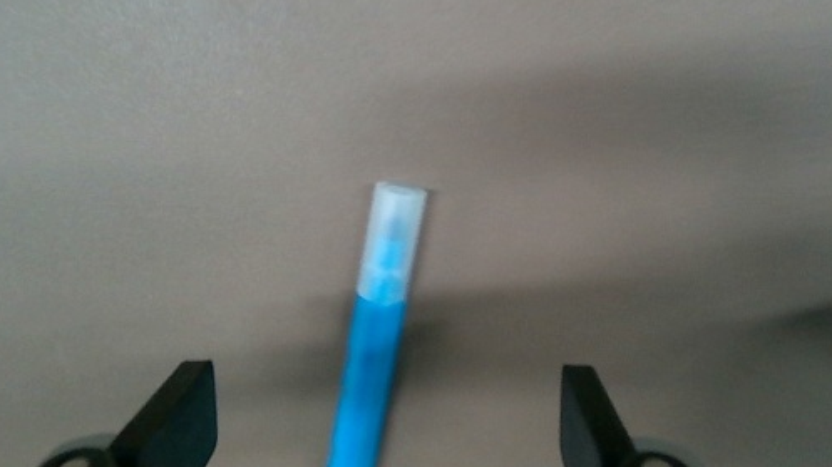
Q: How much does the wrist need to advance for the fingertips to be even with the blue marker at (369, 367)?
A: 4.5 cm
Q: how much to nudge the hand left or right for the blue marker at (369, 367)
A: left by 1.1 cm
